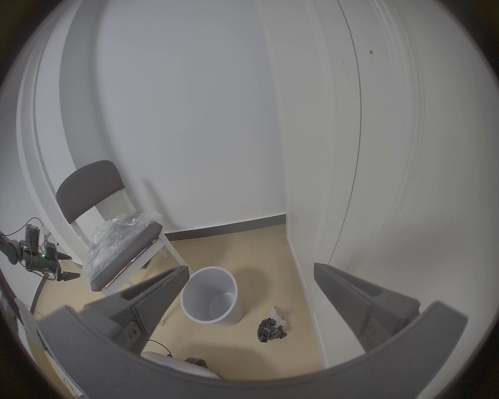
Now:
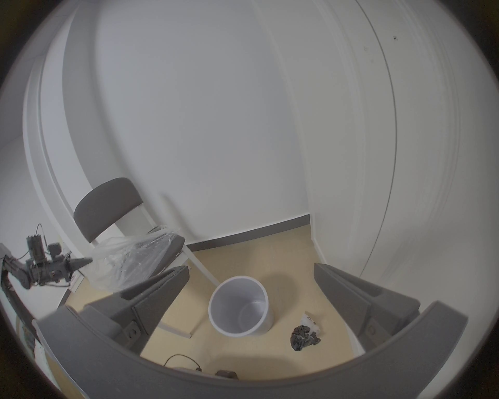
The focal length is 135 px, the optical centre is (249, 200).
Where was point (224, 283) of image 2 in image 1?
[198, 272]
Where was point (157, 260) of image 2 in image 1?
[134, 245]
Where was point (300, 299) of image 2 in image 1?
[270, 294]
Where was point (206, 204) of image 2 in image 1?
[187, 195]
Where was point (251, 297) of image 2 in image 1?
[223, 288]
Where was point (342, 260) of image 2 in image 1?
[309, 259]
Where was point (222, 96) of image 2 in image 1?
[215, 90]
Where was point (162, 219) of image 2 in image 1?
[142, 205]
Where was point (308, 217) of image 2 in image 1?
[284, 216]
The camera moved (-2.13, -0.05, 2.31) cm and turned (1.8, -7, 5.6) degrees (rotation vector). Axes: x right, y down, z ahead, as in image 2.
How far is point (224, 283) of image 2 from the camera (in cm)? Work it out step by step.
Match in image 1: (198, 272)
Lens distortion: too large to triangulate
Depth by eye ≈ 48.5 cm
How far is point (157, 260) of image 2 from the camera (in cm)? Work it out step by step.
Match in image 1: (134, 245)
Lens distortion: too large to triangulate
Depth by eye ≈ 42.1 cm
